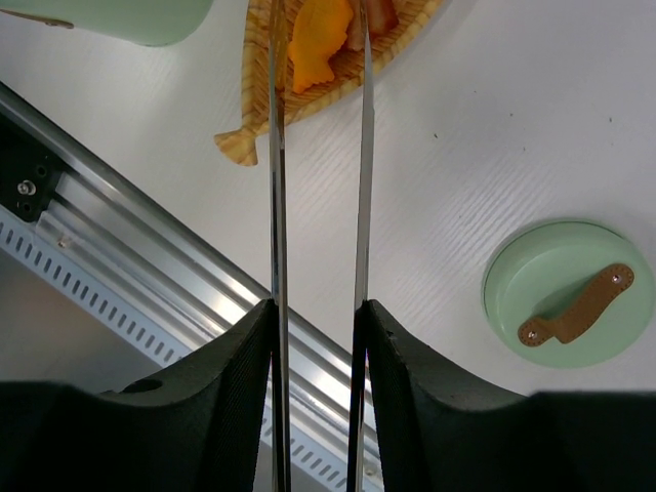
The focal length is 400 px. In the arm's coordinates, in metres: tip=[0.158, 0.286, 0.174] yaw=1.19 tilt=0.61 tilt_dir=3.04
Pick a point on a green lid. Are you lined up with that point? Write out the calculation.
Green lid: at (540, 272)
Going straight down, the gripper lands at: (361, 216)
Gap right in the image ≈ 0.125 m
Gap up in the image ≈ -0.029 m
Image right, in the arm's axes = (cos(yaw), sin(yaw)) = (cos(1.19), sin(1.19)) = (0.372, 0.928)
Image up, in the arm's axes = (-sin(yaw), cos(yaw)) = (-0.928, 0.372)
Move = gap right × image right + gap up × image up = 0.125 × (0.372, 0.928) + (-0.029) × (-0.928, 0.372) = (0.073, 0.105) m
New position = tip + move = (0.158, 0.286) + (0.073, 0.105) = (0.231, 0.391) m
Length of the move = √(0.073² + 0.105²) = 0.128 m
Lined up (within 0.02 m)? 0.128 ≥ 0.02, so no
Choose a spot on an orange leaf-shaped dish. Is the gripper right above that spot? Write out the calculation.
Orange leaf-shaped dish: at (236, 144)
Going straight down, the gripper lands at: (361, 216)
Gap right in the image ≈ -0.073 m
Gap up in the image ≈ 0.054 m
Image right, in the arm's axes = (cos(yaw), sin(yaw)) = (cos(1.19), sin(1.19)) = (0.372, 0.928)
Image up, in the arm's axes = (-sin(yaw), cos(yaw)) = (-0.928, 0.372)
Move = gap right × image right + gap up × image up = -0.073 × (0.372, 0.928) + 0.054 × (-0.928, 0.372) = (-0.077, -0.048) m
New position = tip + move = (0.158, 0.286) + (-0.077, -0.048) = (0.081, 0.238) m
Length of the move = √((-0.077)² + (-0.048)²) = 0.091 m
Lined up (within 0.02 m)? 0.091 ≥ 0.02, so no
